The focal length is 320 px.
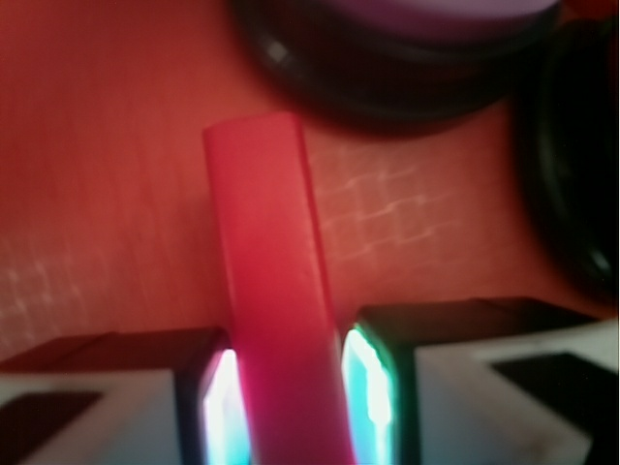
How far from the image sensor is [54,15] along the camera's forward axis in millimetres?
91

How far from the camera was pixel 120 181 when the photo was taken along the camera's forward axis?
0.293 feet

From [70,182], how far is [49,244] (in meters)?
0.019

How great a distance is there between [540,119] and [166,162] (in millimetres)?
100

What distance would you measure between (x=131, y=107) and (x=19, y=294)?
6.3 centimetres

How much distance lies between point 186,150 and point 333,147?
0.137ft

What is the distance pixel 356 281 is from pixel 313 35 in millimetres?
61

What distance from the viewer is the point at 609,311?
0.303ft

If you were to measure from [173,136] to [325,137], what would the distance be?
0.043 m

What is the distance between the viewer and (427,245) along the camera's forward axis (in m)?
0.089

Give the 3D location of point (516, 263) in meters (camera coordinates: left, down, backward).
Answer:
(-0.065, 0.008, -0.091)

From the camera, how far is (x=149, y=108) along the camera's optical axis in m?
0.090

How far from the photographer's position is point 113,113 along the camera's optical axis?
9.0 cm

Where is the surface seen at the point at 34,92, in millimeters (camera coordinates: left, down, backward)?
(79, -44, -89)

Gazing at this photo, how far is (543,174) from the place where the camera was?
0.077 meters

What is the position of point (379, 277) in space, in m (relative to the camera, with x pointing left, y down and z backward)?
(-0.023, 0.011, -0.087)

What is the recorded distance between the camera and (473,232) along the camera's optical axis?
9.0 centimetres

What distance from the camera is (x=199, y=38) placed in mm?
92
